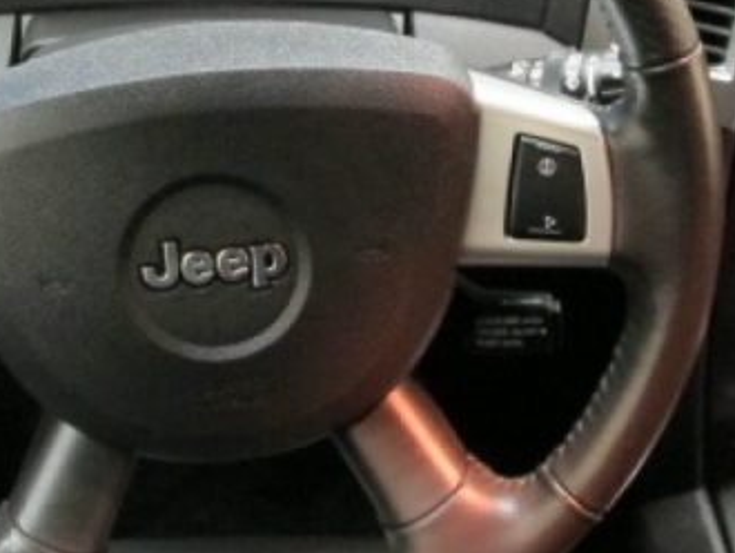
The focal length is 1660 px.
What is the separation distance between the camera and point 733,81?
1321 mm

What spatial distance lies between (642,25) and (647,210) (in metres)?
0.11

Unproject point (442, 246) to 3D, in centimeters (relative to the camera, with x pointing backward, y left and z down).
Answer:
(-96, -4, -2)

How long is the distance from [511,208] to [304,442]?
19cm

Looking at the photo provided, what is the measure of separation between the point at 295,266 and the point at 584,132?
186 millimetres

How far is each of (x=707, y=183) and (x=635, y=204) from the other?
0.14ft

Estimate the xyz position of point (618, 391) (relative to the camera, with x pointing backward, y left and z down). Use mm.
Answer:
(-990, -147, 67)

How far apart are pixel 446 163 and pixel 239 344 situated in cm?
16

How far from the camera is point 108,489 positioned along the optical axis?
1000 millimetres

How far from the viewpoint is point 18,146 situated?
90 centimetres

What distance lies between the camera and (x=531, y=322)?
1.49 metres

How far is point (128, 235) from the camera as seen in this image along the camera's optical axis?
0.92m

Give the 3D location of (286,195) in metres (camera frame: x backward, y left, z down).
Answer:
(-0.92, 0.05, -0.05)

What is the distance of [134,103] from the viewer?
89 cm

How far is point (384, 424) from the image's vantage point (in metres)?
1.01

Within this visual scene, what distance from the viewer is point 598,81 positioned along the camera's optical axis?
1147 millimetres

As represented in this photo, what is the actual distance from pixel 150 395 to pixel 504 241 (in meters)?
0.22

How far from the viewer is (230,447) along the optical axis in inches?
38.6
